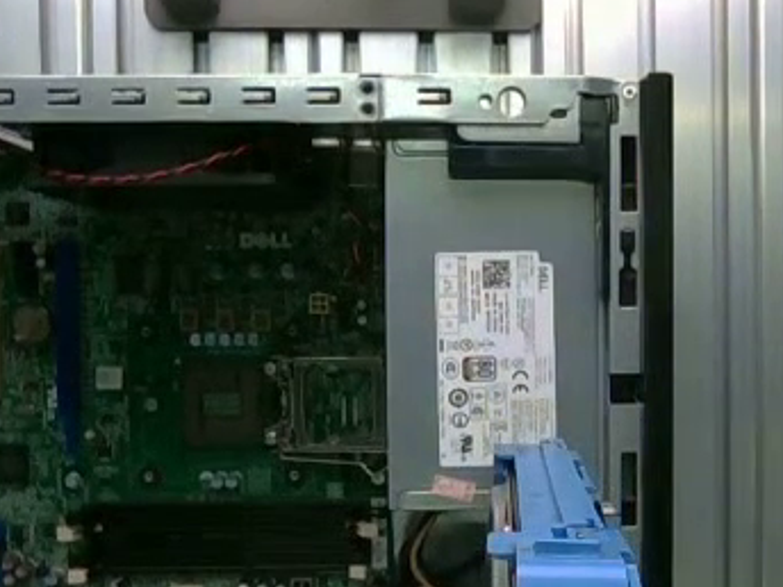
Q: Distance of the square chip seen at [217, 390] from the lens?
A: 46 cm.
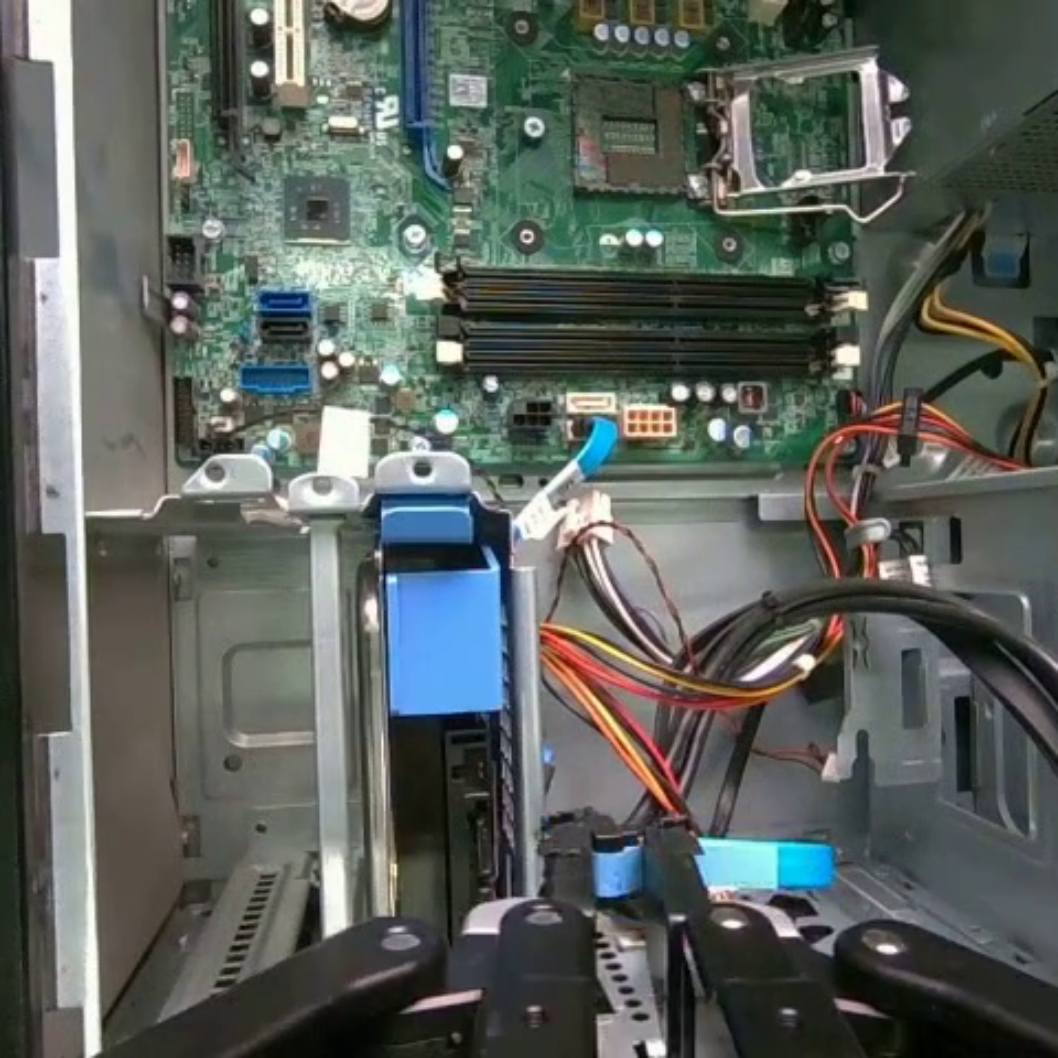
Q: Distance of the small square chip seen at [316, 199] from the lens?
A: 29 cm.
